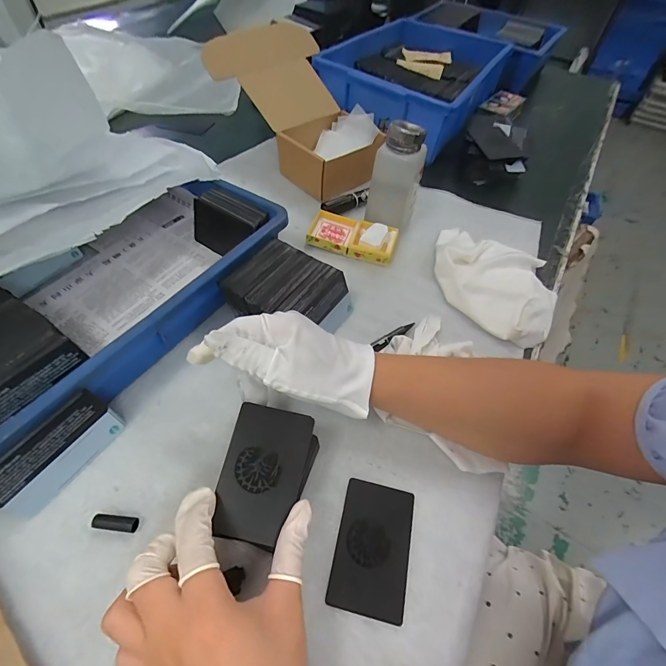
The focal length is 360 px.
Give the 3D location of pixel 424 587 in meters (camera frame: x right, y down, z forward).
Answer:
(0.065, 0.181, 0.255)

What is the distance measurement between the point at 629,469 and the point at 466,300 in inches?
8.04

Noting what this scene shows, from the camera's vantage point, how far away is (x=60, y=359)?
297 millimetres

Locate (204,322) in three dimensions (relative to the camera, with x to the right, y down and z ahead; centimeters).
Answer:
(-13.1, -1.1, 36.6)

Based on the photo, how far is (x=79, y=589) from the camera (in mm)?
243

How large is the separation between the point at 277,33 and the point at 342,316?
0.419 m

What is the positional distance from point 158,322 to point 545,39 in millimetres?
892

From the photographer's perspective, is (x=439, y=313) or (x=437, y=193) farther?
(x=437, y=193)

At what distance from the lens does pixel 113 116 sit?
0.600 meters

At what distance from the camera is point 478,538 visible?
0.273 m

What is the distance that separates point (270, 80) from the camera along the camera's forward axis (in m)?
0.499

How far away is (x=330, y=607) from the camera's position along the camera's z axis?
0.244 m

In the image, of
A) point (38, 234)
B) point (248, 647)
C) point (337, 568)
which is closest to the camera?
point (248, 647)

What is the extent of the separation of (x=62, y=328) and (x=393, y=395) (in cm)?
33.3

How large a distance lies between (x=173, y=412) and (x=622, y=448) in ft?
1.166

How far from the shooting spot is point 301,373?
25.2 cm

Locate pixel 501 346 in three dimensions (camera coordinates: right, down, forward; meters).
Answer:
(0.177, 0.015, 0.379)

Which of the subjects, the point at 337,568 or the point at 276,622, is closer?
the point at 276,622

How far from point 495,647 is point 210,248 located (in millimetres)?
523

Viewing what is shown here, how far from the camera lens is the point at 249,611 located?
0.614 ft

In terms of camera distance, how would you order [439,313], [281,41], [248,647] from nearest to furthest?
[248,647] → [439,313] → [281,41]

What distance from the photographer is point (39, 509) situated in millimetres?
268

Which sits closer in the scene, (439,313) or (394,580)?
(394,580)
